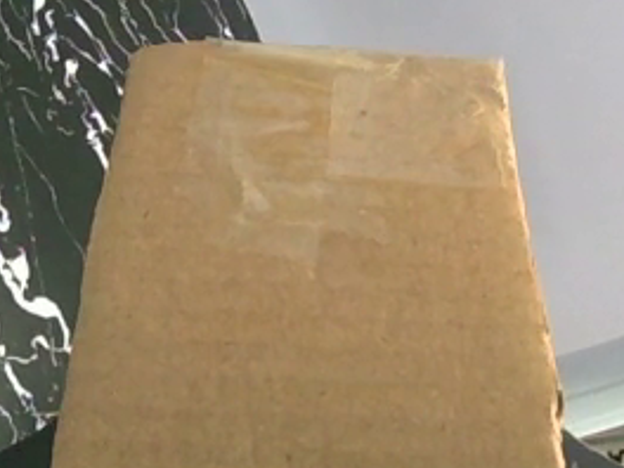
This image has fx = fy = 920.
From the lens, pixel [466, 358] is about ninety-six millimetres away.
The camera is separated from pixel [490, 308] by one hundred millimetres.
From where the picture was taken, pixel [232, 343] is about ninety-six millimetres away.
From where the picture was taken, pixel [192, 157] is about one hundred eleven millimetres away.
